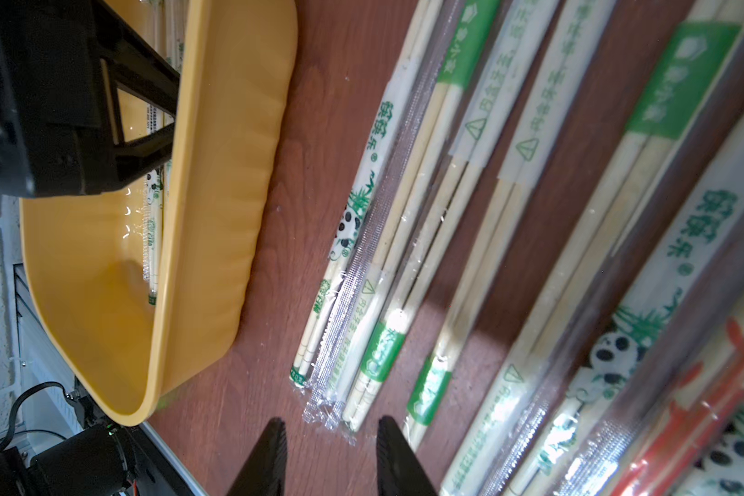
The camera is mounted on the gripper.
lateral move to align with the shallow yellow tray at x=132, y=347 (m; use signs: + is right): -0.15
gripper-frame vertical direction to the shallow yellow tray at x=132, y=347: down
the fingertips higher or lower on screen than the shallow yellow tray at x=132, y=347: lower
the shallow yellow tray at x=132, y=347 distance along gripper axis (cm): 10
